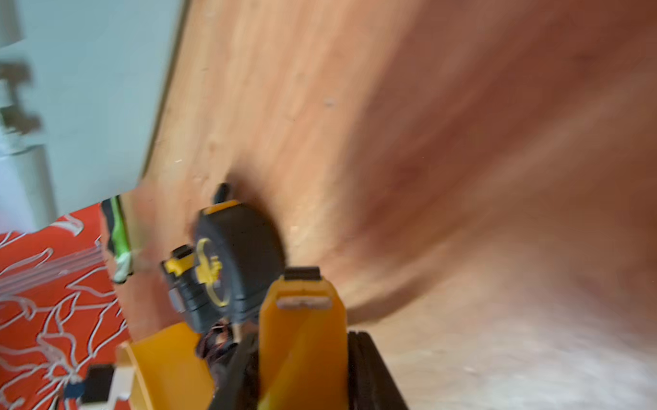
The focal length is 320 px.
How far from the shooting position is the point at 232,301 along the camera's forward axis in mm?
180

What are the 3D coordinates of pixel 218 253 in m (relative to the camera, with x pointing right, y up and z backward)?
(-0.061, -0.024, -0.180)

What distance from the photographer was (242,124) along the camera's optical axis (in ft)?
0.628

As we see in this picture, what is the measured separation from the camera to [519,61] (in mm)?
85

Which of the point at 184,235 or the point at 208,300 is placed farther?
the point at 184,235

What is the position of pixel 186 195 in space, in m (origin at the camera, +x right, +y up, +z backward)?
(-0.130, 0.009, -0.291)

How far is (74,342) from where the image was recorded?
2.780 ft

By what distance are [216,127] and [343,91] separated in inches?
4.78

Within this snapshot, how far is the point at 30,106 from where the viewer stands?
18.3 cm

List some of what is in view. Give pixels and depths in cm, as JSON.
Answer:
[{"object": "yellow tape measure", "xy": [301, 386], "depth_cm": 7.7}]

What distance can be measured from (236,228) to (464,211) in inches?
4.74

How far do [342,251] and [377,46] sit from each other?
0.285 ft

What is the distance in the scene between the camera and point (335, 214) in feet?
0.504

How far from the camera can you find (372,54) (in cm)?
11.5

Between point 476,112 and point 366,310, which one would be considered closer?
point 476,112

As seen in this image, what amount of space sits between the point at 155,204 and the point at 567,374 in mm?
394

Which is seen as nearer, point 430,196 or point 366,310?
point 430,196

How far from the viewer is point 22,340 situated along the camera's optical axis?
2.634ft
